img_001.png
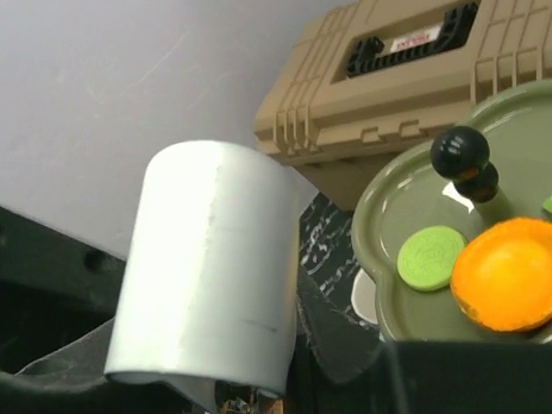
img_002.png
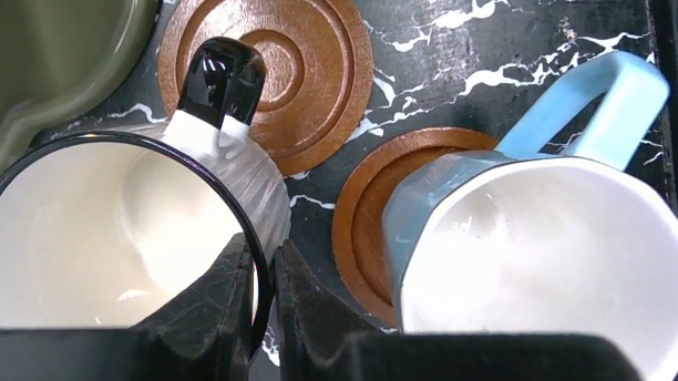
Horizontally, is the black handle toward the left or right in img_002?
left
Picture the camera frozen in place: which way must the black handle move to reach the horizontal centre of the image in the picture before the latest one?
left
